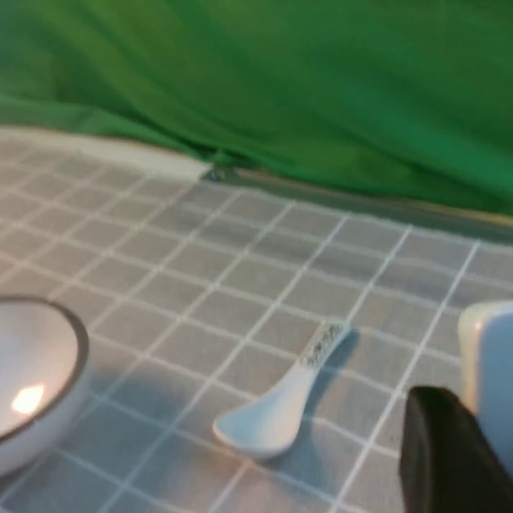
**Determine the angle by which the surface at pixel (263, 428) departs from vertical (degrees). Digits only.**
84

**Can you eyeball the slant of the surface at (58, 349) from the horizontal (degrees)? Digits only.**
46

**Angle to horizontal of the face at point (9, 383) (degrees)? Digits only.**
17

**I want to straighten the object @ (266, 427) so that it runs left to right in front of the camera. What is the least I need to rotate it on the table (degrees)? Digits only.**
52

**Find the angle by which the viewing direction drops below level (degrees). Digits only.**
35

